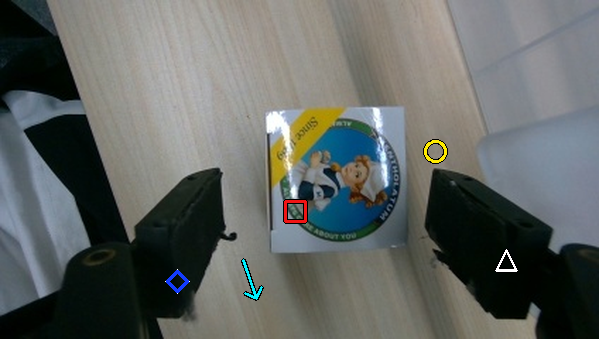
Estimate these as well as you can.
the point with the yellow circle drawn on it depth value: 163 millimeters
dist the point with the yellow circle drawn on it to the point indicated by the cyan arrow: 122 millimeters
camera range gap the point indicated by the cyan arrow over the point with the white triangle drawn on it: 93 millimeters
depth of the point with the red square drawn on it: 114 millimeters
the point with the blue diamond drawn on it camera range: 68 millimeters
